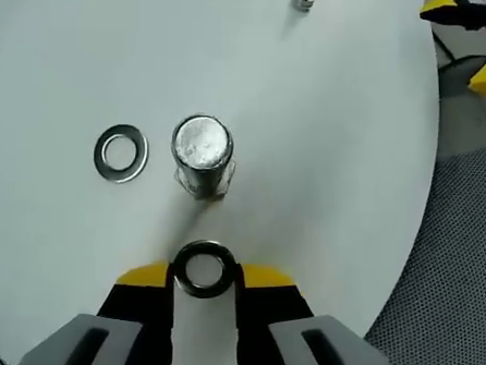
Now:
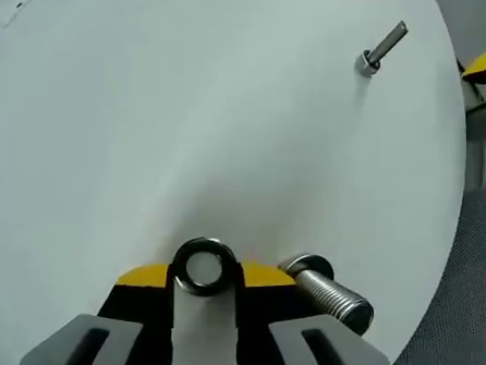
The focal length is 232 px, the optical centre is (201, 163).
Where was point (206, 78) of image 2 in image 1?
[147, 14]
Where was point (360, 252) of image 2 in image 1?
[292, 161]
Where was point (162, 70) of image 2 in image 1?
[116, 12]
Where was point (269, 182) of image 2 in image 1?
[185, 82]
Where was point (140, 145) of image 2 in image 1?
[87, 61]
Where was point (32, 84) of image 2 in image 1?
[22, 33]
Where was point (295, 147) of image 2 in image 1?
[214, 56]
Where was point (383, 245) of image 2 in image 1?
[325, 162]
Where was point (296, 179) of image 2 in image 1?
[213, 80]
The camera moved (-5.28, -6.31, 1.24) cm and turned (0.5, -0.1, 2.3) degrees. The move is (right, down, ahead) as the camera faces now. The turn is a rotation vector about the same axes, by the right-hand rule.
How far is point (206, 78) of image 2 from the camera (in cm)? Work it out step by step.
In image 1: (147, 14)
Lens distortion: too large to triangulate
Estimated depth ≈ 14.8 cm
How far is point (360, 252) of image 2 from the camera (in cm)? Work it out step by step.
In image 1: (292, 161)
Lens distortion: too large to triangulate
Estimated depth ≈ 12.3 cm
